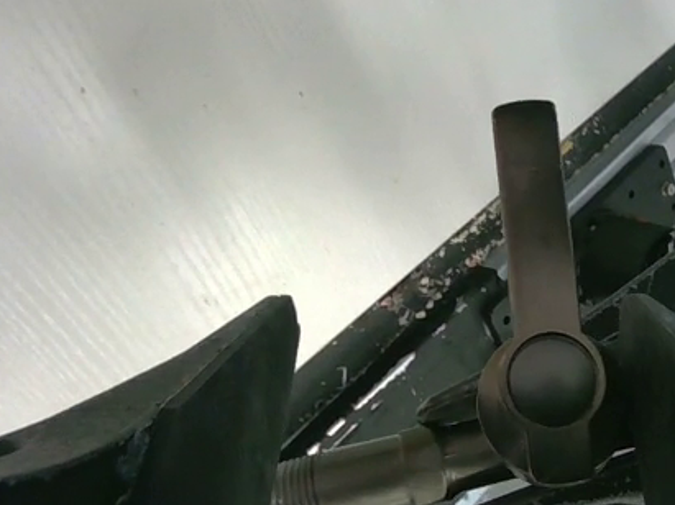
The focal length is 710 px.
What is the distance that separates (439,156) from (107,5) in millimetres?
187

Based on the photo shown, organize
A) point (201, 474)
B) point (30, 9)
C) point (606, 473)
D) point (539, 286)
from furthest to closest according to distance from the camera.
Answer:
point (30, 9), point (606, 473), point (539, 286), point (201, 474)

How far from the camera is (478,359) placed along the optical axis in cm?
44.5

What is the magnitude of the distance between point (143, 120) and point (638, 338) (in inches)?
9.98

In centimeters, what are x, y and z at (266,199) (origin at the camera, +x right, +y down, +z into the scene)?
(-3.3, -2.6, 36.0)

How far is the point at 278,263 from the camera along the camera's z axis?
1.215 ft

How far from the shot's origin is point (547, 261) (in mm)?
127

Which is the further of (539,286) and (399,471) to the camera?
(399,471)

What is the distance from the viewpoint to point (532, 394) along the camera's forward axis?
12.5cm

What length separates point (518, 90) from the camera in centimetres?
42.6

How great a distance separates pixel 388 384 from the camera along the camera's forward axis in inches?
16.34

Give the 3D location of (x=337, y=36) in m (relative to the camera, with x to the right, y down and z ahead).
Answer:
(0.001, -0.109, 0.360)

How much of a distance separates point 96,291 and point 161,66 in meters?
0.101

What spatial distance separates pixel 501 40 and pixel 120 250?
0.794 ft

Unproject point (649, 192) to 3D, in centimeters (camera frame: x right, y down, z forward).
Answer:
(23.0, -4.4, 49.4)

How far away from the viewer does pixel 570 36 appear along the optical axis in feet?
1.444

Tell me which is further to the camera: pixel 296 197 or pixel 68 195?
pixel 296 197

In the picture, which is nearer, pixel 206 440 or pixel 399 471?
pixel 206 440

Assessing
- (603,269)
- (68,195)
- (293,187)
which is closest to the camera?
(68,195)

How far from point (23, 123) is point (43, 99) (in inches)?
0.48

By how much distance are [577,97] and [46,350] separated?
0.340m

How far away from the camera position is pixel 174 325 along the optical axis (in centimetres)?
35.0

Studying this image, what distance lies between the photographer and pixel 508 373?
12.6 cm
